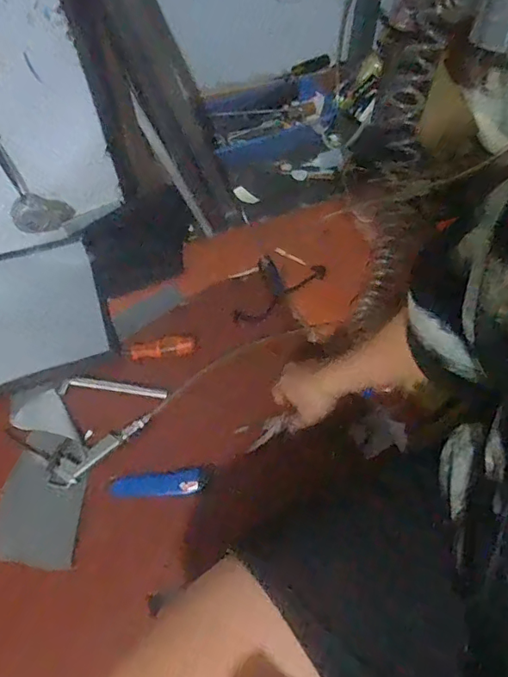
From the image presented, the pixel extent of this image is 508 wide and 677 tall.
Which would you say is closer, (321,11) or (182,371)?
(182,371)

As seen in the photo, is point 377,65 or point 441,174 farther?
point 441,174

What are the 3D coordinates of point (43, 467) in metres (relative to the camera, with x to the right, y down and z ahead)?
(-0.301, 0.178, 0.731)

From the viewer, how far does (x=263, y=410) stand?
2.484 ft

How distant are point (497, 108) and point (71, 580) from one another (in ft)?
4.561

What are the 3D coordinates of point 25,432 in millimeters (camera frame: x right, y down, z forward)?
(-344, 136, 762)

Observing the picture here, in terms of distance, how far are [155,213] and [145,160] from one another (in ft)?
0.327

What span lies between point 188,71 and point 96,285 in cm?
47.5

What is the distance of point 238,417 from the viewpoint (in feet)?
2.469

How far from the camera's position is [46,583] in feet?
2.247

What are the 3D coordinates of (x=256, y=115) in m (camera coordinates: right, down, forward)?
(0.004, -0.496, 1.021)

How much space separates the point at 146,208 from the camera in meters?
0.893

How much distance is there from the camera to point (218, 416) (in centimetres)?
75.4

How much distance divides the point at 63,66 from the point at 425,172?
0.815 m

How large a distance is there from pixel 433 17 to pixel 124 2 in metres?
0.503

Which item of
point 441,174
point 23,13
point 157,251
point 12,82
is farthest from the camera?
point 441,174

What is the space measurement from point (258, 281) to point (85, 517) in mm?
446

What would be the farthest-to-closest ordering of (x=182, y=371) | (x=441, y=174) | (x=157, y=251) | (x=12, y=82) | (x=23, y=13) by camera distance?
(x=441, y=174) → (x=157, y=251) → (x=182, y=371) → (x=12, y=82) → (x=23, y=13)

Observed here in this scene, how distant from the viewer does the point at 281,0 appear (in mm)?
907

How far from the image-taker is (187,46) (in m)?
0.894

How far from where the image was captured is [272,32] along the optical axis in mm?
960

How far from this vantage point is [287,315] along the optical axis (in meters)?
0.848

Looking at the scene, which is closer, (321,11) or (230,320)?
(230,320)
